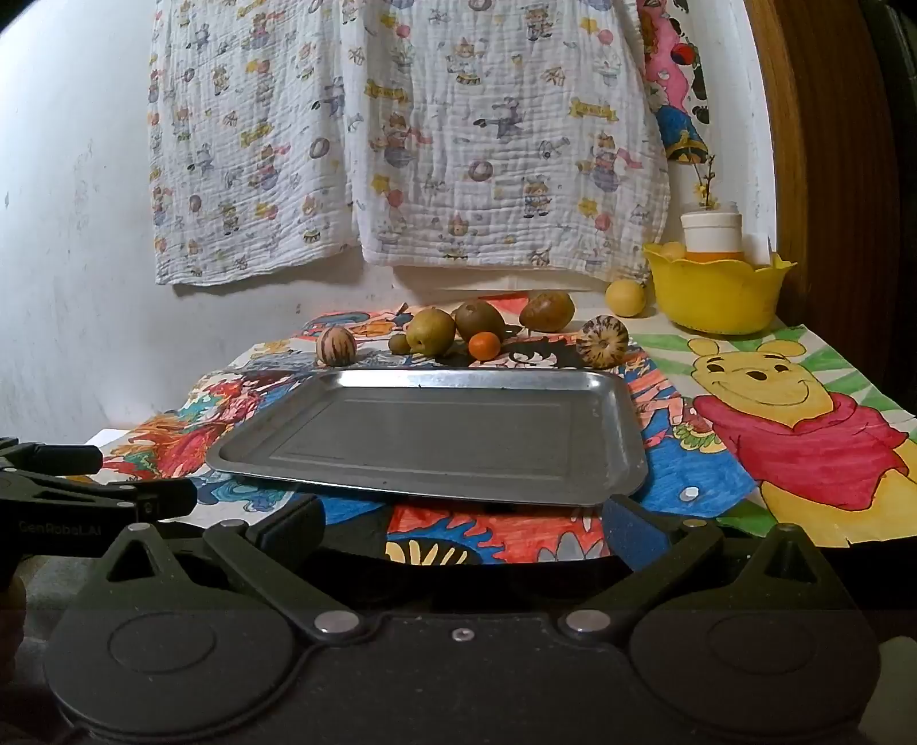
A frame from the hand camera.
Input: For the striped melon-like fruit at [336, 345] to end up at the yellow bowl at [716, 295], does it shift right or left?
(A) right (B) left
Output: (A) right
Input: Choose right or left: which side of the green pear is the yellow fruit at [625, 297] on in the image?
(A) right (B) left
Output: (A) right
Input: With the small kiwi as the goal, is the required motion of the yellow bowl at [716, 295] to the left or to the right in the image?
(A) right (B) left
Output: (B) left
